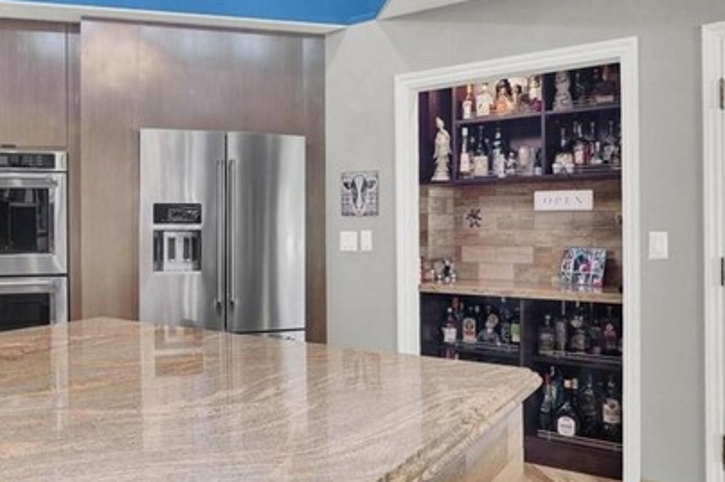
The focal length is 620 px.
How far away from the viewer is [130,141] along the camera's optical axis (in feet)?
11.4

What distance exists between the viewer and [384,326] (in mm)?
3571

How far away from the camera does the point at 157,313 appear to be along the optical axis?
3.35 metres

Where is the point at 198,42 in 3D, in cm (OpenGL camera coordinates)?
(-95, 116, -357)

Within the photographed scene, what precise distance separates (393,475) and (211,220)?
2.76 meters

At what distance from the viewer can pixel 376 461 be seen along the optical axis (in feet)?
2.77

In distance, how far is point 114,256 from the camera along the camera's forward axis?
346 cm

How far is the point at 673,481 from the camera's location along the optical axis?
2721 mm

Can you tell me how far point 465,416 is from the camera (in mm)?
1056

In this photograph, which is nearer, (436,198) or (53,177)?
(53,177)

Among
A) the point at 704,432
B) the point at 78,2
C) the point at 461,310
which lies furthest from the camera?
the point at 461,310

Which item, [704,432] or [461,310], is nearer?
[704,432]

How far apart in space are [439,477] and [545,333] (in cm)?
282

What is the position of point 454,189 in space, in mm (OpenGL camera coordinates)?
(638, 357, -4253)

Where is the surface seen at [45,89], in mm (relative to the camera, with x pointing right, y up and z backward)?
(-1804, 869, -3533)

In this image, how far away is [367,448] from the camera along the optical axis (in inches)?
35.3

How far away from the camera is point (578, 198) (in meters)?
3.75

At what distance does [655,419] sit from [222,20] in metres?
3.05

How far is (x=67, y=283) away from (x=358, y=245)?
165 cm

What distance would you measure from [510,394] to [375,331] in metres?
2.40

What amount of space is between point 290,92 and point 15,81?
1.54 metres

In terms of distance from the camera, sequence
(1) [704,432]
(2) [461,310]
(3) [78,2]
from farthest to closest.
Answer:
1. (2) [461,310]
2. (3) [78,2]
3. (1) [704,432]

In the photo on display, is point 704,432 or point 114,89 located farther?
point 114,89
